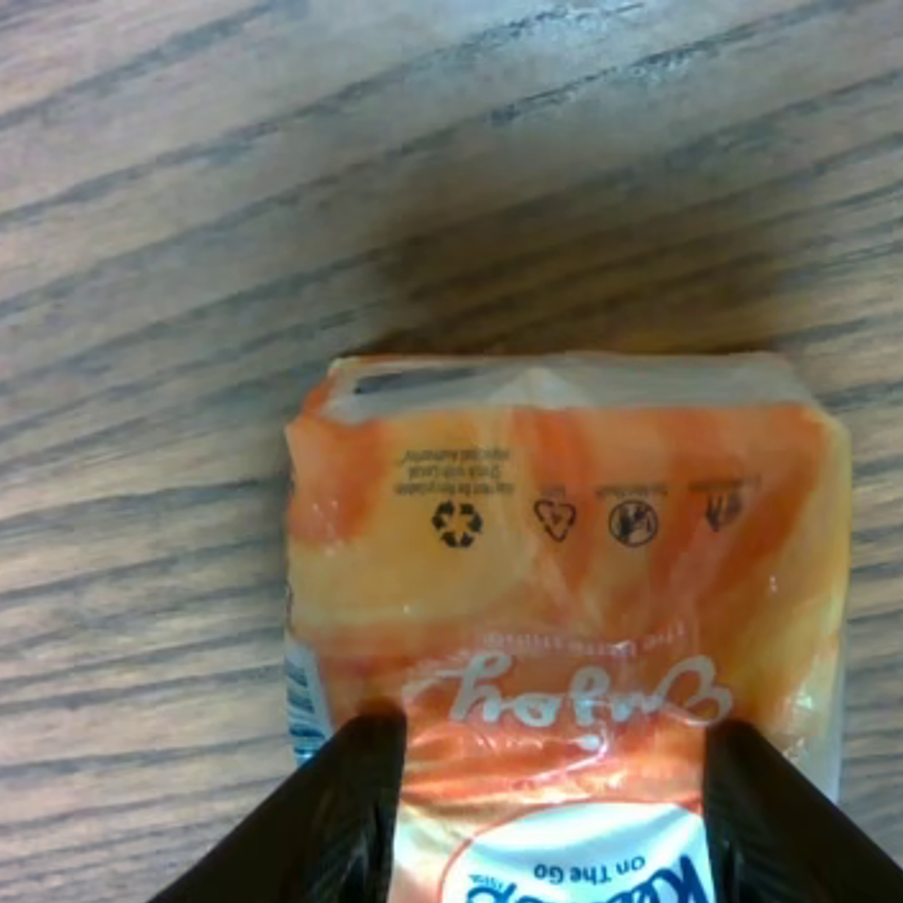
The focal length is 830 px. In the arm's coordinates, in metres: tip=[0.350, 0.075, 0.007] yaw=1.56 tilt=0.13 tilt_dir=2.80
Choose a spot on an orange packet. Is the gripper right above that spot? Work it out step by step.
Orange packet: pixel (569, 512)
Going straight down, the gripper lands at: (556, 761)
Gap right in the image ≈ 0.002 m
Gap up in the image ≈ 0.032 m
Image right, in the arm's axes = (cos(yaw), sin(yaw)) = (cos(1.56), sin(1.56)) = (0.011, 1.000)
Image up, in the arm's axes = (-sin(yaw), cos(yaw)) = (-1.000, 0.011)
Move = gap right × image right + gap up × image up = 0.002 × (0.011, 1.000) + 0.032 × (-1.000, 0.011) = (-0.032, 0.002) m
Target = tip + move = (0.350, 0.075) + (-0.032, 0.002) = (0.318, 0.077) m
Length of the move = √((-0.032)² + 0.002²) = 0.032 m
Lined up (within 0.02 m)? 0.032 ≥ 0.02, so no
